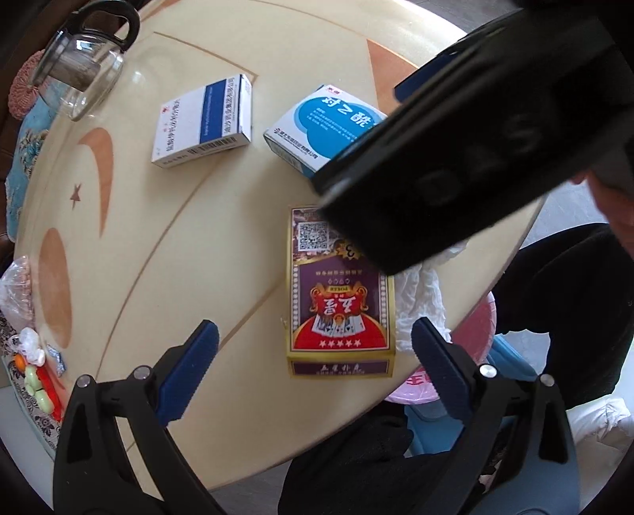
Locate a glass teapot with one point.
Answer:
(79, 75)

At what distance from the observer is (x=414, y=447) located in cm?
36.8

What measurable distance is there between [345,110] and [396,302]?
11.9 centimetres

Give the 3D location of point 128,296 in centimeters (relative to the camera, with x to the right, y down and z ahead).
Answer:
(-18.0, 4.0, 18.0)

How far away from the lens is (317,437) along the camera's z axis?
0.162 metres

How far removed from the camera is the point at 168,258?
0.174 meters

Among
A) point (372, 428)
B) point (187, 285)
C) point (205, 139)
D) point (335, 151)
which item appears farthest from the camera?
point (372, 428)

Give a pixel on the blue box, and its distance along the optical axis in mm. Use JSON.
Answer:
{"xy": [317, 127], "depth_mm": 129}

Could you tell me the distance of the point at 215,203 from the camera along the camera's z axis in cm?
16.8

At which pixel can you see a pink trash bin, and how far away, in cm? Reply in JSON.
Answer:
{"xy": [478, 330], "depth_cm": 34.7}

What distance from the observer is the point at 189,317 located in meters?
0.172

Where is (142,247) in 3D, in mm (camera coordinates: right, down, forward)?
(-156, -7, 177)

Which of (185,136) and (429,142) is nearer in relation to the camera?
(429,142)

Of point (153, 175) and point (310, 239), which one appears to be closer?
point (310, 239)

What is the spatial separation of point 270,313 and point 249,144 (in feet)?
0.410

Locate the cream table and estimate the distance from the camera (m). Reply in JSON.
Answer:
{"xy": [178, 258], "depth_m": 0.172}

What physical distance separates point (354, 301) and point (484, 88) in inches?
4.45

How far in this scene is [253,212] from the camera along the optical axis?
0.540ft

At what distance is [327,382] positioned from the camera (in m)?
0.160

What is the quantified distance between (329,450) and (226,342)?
0.297 m

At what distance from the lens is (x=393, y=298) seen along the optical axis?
0.408 ft

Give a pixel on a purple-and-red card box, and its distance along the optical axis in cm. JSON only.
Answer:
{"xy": [341, 293], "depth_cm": 12.7}
